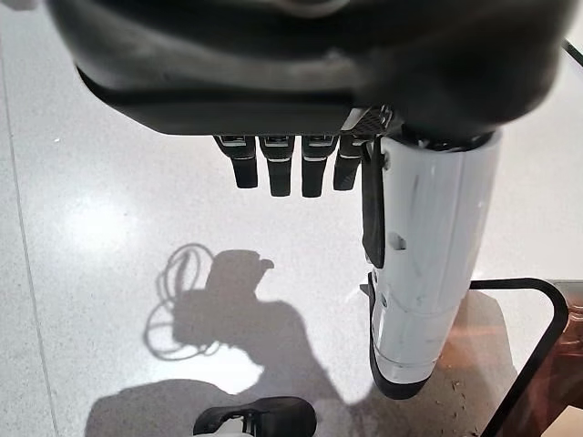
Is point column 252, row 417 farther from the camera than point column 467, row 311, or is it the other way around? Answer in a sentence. Between point column 467, row 311 and point column 252, row 417, the one that lies farther from the camera is point column 467, row 311.
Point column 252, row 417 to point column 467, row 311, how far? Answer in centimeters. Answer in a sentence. Point column 252, row 417 and point column 467, row 311 are 43.8 centimeters apart.
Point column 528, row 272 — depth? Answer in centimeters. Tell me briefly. Point column 528, row 272 sits 64.7 centimeters from the camera.
